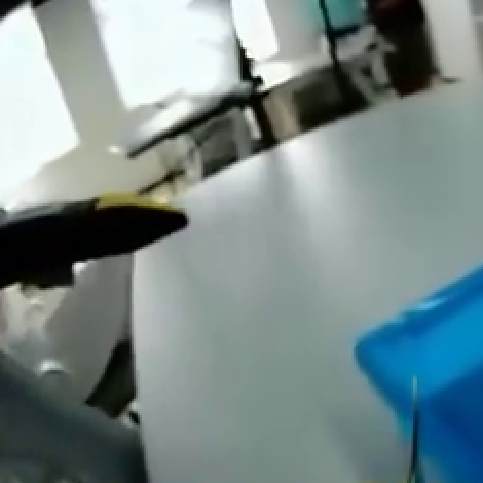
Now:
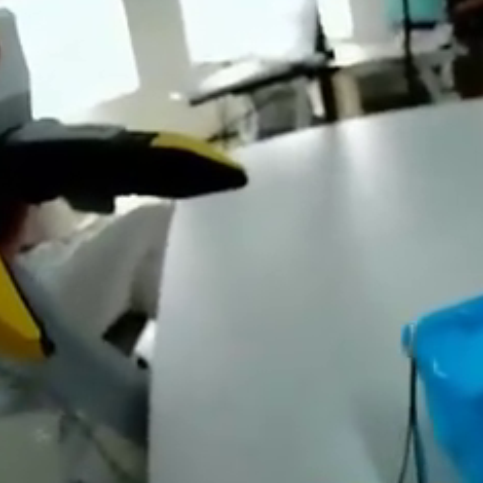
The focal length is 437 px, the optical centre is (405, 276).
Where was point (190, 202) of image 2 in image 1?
[145, 251]
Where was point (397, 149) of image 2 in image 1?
[338, 160]
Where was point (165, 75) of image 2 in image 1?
[103, 126]
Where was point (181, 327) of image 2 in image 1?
[160, 375]
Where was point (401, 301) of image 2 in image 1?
[361, 309]
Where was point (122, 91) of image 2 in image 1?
[63, 150]
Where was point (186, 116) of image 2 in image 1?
[127, 168]
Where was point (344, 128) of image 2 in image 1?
[284, 149]
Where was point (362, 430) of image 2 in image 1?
[342, 444]
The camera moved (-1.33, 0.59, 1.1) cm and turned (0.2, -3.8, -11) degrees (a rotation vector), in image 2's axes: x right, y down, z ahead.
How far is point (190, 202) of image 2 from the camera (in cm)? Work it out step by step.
In image 1: (145, 251)
Lens distortion: too large to triangulate
Depth ≈ 49.3 cm
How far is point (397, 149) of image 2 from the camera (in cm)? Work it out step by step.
In image 1: (338, 160)
Lens distortion: small
Without the rotation = (338, 160) rotated by (-0.2, 3.8, 11) degrees = (390, 155)
Parallax in x = 390 − 397 = -7 px, too small to triangulate
Depth ≈ 56.2 cm
